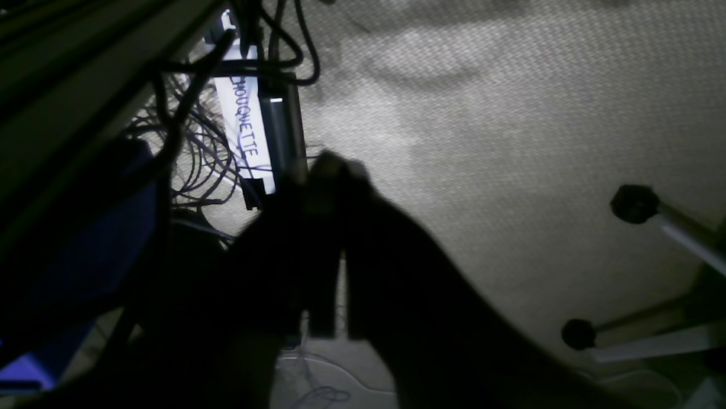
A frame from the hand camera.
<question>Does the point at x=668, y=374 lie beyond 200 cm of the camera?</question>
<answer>nope</answer>
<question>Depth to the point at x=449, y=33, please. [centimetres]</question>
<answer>62.7 cm</answer>
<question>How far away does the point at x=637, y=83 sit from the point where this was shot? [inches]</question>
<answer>26.9 in</answer>
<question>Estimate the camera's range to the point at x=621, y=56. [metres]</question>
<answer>0.657 m</answer>
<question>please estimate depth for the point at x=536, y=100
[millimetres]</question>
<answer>692 mm</answer>
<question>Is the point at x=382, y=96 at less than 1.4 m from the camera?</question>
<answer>yep</answer>
